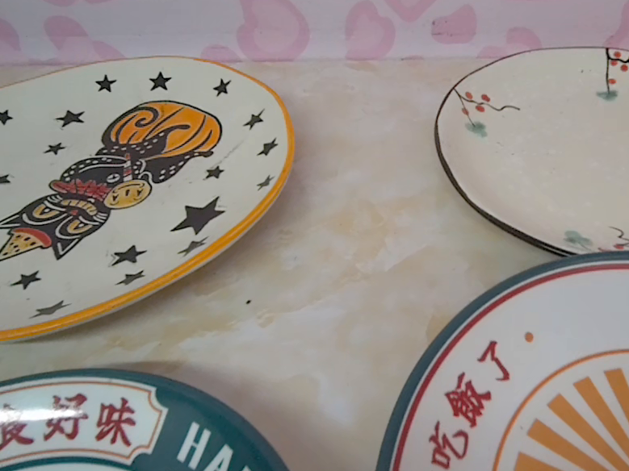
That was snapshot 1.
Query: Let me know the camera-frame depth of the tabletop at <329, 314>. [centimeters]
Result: About 25 cm.
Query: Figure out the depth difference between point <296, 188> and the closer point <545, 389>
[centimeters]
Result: 13 cm more distance.
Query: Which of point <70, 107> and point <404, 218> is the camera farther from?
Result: I think point <70, 107>.
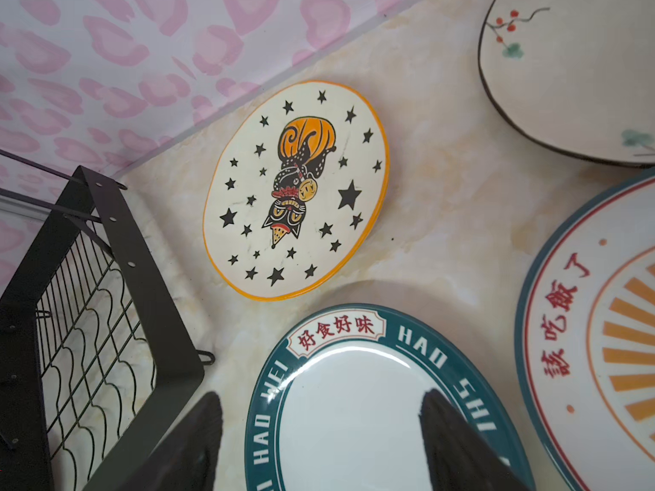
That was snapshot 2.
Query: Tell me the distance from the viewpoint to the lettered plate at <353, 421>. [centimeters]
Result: About 22 cm from the camera.
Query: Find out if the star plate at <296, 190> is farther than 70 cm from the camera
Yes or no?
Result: no
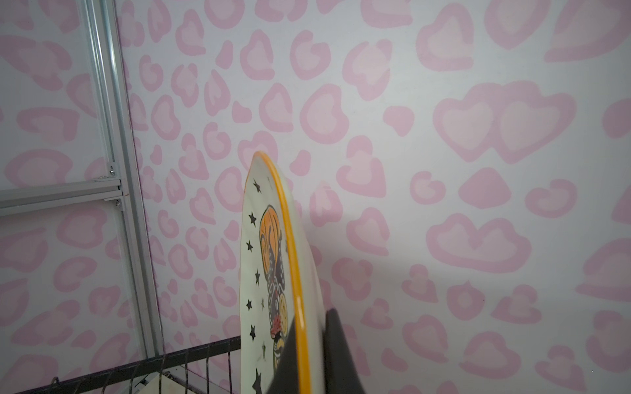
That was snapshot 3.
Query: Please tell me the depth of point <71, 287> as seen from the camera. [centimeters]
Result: Roughly 40 cm from the viewpoint.
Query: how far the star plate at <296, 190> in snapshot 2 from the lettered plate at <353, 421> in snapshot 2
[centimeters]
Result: It's about 21 cm.
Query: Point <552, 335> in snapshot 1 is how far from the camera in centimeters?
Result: The depth is 20 cm.
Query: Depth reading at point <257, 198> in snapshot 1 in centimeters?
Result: Roughly 28 cm.
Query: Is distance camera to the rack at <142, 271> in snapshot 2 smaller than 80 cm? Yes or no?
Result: yes
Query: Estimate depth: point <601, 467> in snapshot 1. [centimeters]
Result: 17 cm from the camera.
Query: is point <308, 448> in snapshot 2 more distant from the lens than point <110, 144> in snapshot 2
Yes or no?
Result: no
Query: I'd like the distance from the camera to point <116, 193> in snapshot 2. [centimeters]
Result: 44 cm, roughly.
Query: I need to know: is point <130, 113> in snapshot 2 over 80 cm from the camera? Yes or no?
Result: no
